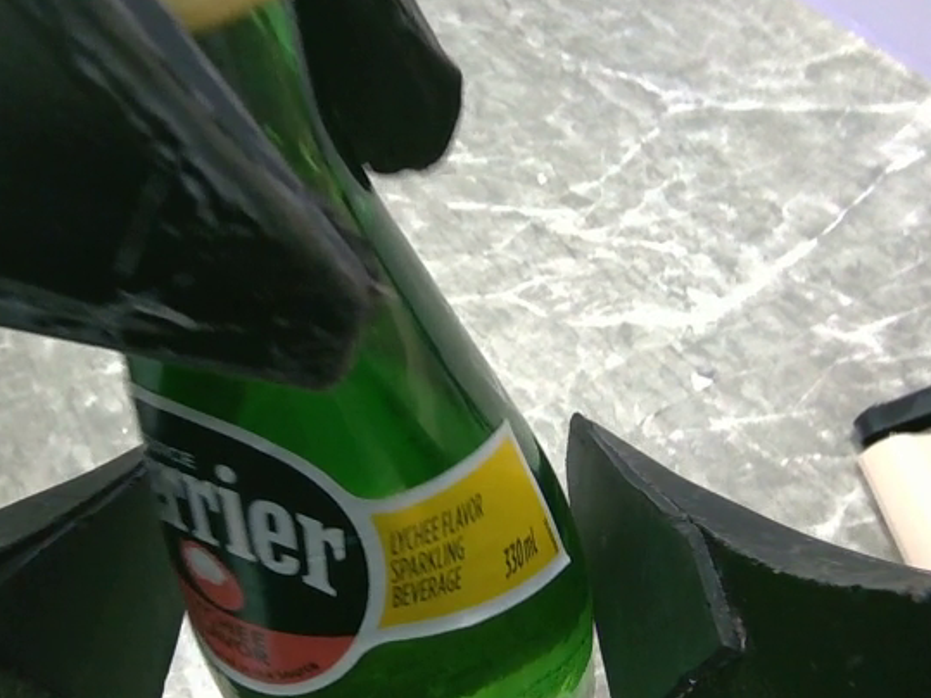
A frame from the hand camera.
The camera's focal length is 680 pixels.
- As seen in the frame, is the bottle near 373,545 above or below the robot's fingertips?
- Below
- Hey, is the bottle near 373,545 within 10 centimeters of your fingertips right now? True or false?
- True
